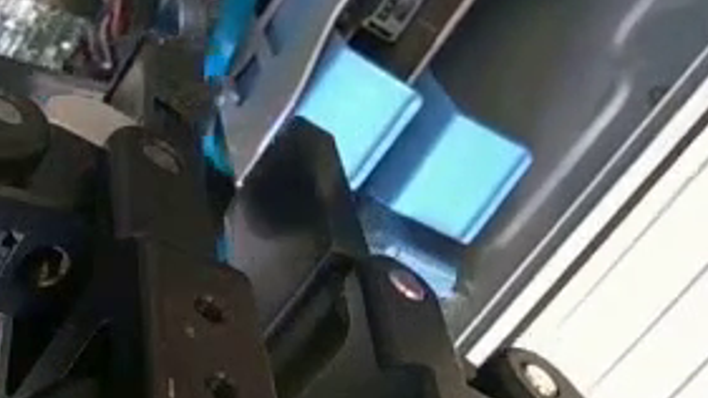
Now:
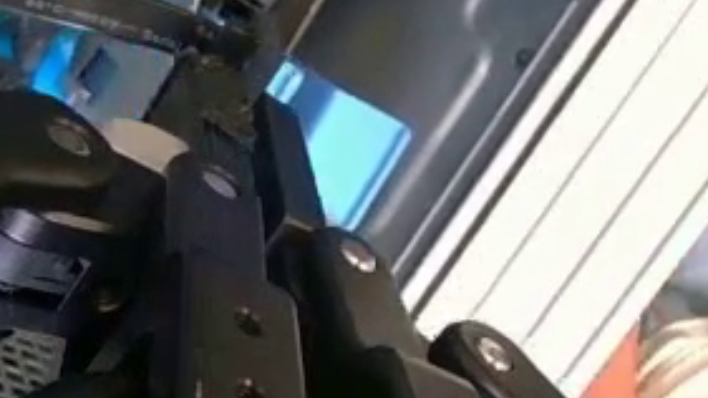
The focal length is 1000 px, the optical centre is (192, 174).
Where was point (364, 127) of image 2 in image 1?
[481, 150]
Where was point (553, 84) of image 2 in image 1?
[678, 121]
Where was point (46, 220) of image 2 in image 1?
moved
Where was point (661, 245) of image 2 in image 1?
out of view
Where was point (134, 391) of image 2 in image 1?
on the gripper
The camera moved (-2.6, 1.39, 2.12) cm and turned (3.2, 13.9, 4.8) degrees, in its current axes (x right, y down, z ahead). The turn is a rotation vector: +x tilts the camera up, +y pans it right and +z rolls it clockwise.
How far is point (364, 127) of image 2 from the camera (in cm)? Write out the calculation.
Same point in image 1: (481, 150)
Lens distortion: small
Corrected for the turn = (481, 150) rotated by (-3.2, -13.9, -4.8) degrees = (230, 193)
Disparity in x = 230 − 364 = -134 px
Pixels from centre = 230 − 192 = 38 px
Depth = (focal length × move right − pixels from centre × move ahead) / disparity = (1000 × (-2.6) − 38 × 2.12) / (-134) = (-2600 − 80.56) / (-134) = -2680.56 / (-134) = 20.0 cm
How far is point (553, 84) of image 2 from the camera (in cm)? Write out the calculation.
Same point in image 1: (678, 121)
Lens distortion: small
Corrected for the turn = (678, 121) rotated by (-3.2, -13.9, -4.8) degrees = (401, 152)
Disparity in x = 401 − 553 = -152 px
Pixels from centre = 401 − 192 = 209 px
Depth = (focal length × move right − pixels from centre × move ahead) / disparity = (1000 × (-2.6) − 209 × 2.12) / (-152) = (-2600 − 443.08) / (-152) = -3043.08 / (-152) = 20.0 cm
